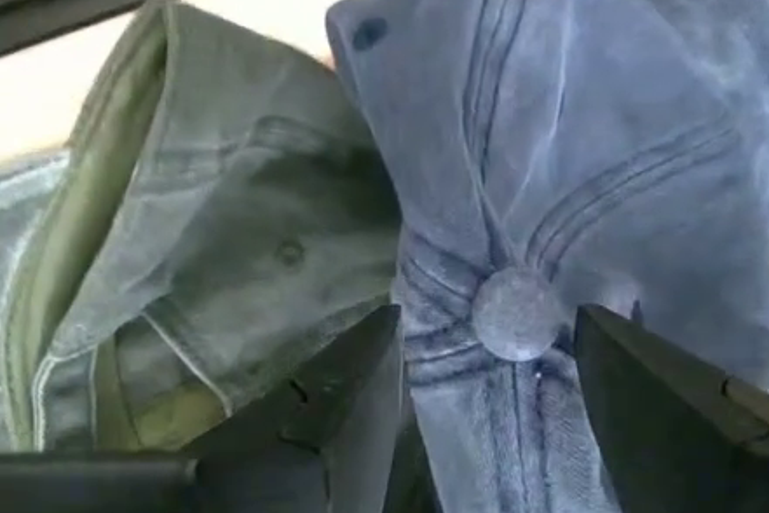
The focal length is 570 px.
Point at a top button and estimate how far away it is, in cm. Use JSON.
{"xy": [517, 314], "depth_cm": 12.0}
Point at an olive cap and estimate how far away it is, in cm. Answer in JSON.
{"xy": [189, 264], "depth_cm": 16.6}
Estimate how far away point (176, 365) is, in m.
0.177
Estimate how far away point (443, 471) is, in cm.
12.7
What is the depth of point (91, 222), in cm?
13.8
